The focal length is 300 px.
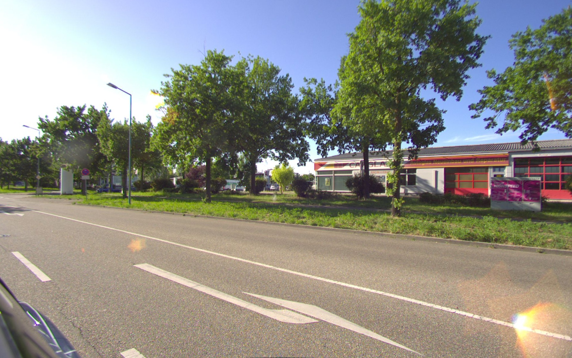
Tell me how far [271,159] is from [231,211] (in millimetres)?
13197

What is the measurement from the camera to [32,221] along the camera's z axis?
511 inches

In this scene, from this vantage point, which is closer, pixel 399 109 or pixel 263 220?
pixel 399 109

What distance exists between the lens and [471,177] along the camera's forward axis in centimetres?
2718

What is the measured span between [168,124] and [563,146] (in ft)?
95.8

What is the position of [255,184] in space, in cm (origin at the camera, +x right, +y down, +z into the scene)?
(-263, 59, 2963)

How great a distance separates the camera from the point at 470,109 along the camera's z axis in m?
17.2

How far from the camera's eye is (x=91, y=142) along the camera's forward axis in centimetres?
3292

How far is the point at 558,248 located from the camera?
7.46 metres

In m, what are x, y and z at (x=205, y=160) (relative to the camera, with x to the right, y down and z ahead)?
(-4.64, -1.00, 18.10)

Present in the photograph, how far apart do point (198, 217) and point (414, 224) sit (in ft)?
34.2

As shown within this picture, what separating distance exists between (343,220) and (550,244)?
6150mm

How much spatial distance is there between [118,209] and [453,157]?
94.2 ft

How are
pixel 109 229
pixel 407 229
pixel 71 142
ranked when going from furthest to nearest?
pixel 71 142 > pixel 109 229 > pixel 407 229

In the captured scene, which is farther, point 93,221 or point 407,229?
point 93,221

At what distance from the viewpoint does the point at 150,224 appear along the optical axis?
12.3 m

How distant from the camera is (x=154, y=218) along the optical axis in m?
15.2

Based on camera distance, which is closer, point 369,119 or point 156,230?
point 156,230

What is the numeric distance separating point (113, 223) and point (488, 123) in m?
19.4

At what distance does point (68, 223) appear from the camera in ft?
41.0

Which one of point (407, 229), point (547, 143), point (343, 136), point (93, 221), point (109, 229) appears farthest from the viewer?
point (547, 143)

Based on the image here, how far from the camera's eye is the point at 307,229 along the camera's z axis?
37.7 ft

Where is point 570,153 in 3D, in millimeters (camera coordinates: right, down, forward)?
(22214, -1852, 22850)
